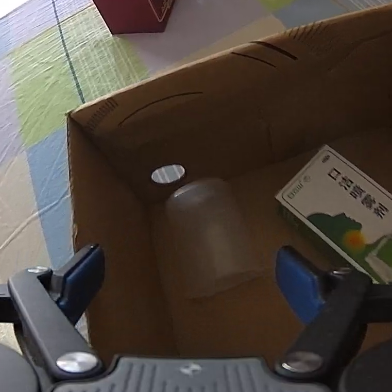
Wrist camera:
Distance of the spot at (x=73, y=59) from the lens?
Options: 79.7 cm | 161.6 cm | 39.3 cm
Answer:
39.3 cm
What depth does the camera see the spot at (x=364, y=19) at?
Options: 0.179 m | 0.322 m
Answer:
0.179 m
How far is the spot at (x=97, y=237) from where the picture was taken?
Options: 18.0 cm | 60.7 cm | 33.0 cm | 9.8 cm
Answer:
18.0 cm
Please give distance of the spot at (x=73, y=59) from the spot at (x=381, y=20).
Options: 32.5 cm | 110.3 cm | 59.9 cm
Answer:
32.5 cm
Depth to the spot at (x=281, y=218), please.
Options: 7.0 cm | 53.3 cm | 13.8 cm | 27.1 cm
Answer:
27.1 cm
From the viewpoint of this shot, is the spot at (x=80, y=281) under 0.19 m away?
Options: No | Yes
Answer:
Yes
